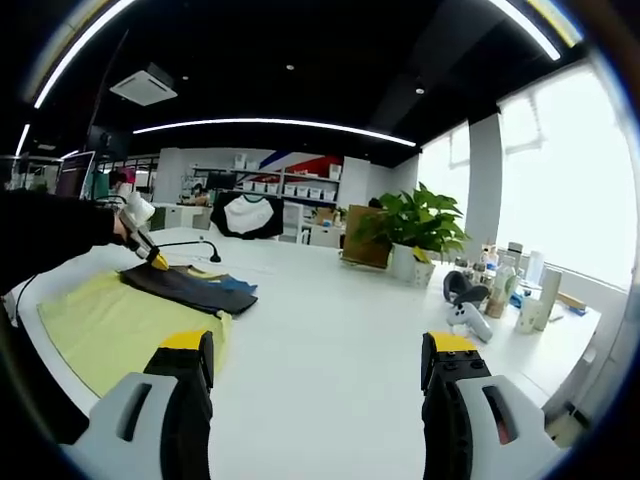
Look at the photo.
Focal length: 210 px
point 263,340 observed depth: 0.284 metres
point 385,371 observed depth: 0.240 metres
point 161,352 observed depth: 0.066 metres
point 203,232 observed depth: 1.109 metres
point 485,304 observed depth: 0.460 metres
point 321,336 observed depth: 0.320 metres
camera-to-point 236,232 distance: 1.136 metres
